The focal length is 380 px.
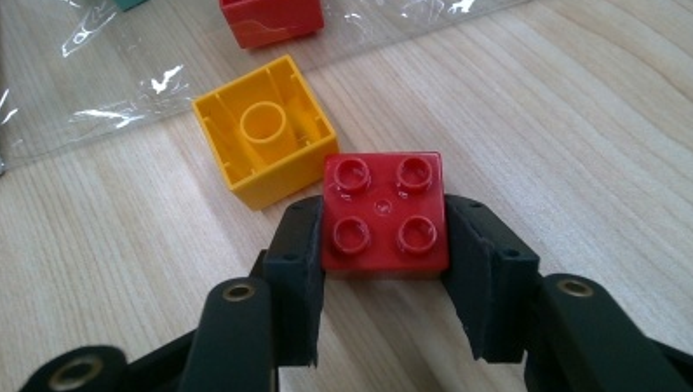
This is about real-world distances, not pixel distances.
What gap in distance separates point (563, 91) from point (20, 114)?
194 mm

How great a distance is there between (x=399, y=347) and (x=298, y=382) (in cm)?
2.9

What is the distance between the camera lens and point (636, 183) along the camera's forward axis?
0.366 ft

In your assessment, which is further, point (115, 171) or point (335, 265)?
point (115, 171)

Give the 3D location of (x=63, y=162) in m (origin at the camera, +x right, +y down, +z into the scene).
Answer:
(-0.099, -0.012, 0.133)

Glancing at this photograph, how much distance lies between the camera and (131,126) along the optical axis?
0.14 meters

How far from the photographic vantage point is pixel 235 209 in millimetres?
121

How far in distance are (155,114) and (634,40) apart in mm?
169

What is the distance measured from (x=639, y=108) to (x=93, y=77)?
7.59 inches

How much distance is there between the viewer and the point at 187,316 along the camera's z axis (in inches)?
4.36

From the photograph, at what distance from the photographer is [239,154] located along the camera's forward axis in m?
0.11

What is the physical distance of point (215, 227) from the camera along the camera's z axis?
119 millimetres

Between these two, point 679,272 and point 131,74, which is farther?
point 131,74

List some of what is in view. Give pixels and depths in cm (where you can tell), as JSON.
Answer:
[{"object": "yellow brick", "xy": [267, 135], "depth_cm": 11.3}, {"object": "clear zip bag", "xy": [87, 68]}, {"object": "red four-stud brick", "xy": [383, 215], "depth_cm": 8.5}]

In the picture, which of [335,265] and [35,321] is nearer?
[335,265]

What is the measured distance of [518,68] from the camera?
0.422 feet

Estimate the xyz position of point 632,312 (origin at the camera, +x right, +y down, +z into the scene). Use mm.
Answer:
(77, 31, 100)

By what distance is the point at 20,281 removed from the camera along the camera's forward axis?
119 millimetres
